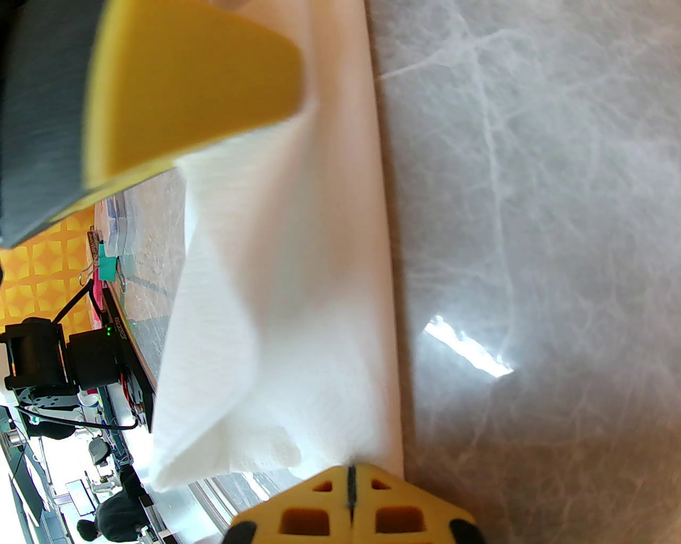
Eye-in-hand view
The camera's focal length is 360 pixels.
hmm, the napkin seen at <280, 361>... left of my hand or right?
left

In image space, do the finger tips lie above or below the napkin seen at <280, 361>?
below

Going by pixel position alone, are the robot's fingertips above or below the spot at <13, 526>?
above

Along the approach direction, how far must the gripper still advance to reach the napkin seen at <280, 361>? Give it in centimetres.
1.8

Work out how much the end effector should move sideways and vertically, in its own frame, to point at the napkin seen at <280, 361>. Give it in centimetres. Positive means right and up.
[-1.9, 2.5]

